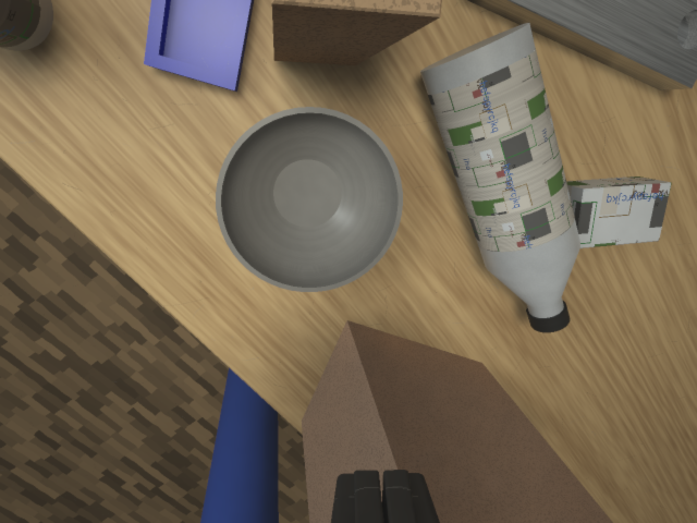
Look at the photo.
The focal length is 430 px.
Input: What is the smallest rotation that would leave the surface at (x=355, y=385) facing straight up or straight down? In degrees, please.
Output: approximately 90 degrees
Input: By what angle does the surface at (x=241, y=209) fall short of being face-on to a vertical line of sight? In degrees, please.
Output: approximately 49 degrees
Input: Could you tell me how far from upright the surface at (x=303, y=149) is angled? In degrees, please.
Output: approximately 59 degrees
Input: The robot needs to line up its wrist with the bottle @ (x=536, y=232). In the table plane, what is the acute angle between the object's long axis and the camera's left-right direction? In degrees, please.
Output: approximately 66 degrees
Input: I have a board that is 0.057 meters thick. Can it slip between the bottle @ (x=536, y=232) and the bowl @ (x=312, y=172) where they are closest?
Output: no
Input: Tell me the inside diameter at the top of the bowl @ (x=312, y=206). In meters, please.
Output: approximately 0.113 meters
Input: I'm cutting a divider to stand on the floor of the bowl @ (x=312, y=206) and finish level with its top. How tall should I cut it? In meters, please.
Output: approximately 0.042 meters
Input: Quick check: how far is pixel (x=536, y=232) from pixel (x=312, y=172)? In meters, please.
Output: approximately 0.158 meters
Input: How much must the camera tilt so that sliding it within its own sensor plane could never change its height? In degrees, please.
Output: approximately 21 degrees
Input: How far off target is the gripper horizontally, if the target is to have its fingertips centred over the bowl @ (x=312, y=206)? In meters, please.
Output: approximately 0.042 meters
